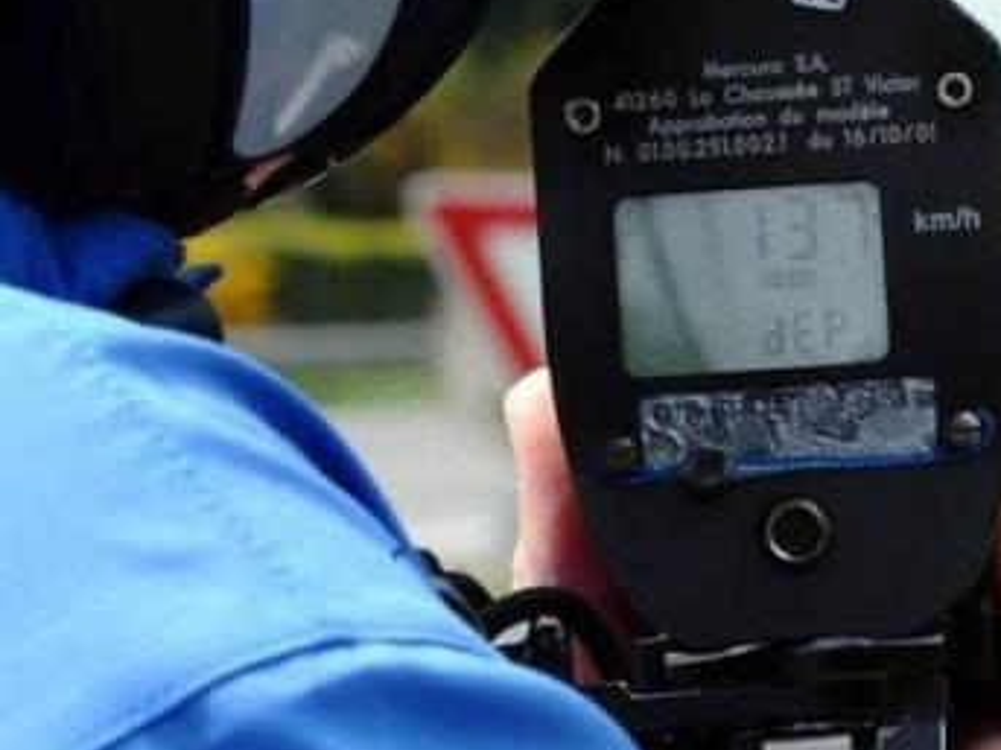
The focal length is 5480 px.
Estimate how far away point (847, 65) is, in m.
1.272
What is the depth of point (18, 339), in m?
1.204
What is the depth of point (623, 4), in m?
1.275
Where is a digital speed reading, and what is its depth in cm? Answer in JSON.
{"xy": [751, 281], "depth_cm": 127.5}
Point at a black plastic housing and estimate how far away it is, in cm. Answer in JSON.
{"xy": [929, 272], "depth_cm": 127.0}
